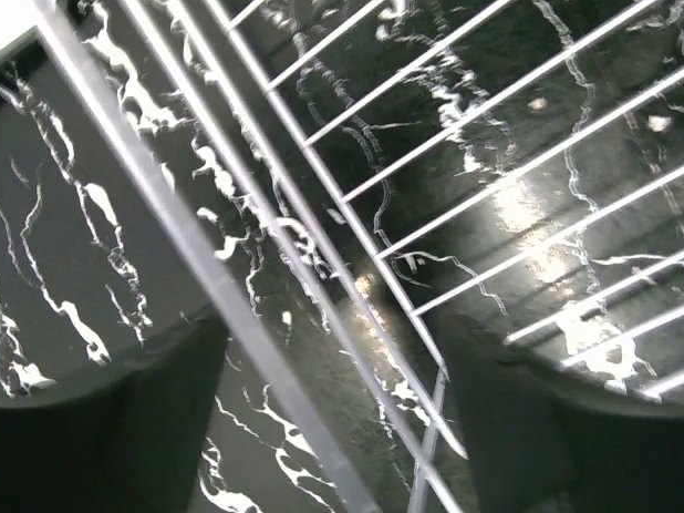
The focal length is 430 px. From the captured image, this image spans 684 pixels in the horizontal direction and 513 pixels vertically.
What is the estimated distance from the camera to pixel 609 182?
0.611ft

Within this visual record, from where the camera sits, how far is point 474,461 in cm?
11.1

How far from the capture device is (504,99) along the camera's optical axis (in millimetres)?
189

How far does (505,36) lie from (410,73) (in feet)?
0.140

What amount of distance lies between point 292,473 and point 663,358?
195 mm

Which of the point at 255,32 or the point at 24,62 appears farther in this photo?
the point at 24,62

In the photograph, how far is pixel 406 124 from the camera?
0.654 ft

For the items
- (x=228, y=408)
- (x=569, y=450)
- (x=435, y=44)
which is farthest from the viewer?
(x=228, y=408)

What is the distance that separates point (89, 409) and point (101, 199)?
0.670 ft

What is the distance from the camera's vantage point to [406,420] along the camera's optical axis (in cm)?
22.2

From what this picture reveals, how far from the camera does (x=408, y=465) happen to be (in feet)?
0.742

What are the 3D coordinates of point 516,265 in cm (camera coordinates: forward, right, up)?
(19.9, 8.1, -0.4)

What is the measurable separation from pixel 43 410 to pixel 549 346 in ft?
0.661

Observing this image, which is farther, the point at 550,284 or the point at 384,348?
the point at 384,348

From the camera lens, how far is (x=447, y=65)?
0.629ft

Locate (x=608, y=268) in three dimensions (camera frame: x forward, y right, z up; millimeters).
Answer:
(192, 119, -5)

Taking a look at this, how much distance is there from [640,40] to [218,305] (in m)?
0.228

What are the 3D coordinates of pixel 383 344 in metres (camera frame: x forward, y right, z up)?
(0.218, 0.021, -0.044)

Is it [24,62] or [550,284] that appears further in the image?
[24,62]

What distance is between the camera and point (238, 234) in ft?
0.737

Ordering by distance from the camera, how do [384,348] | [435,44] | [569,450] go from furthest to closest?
1. [384,348]
2. [435,44]
3. [569,450]

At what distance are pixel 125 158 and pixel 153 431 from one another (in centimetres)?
18.1

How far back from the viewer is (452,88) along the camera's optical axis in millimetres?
193
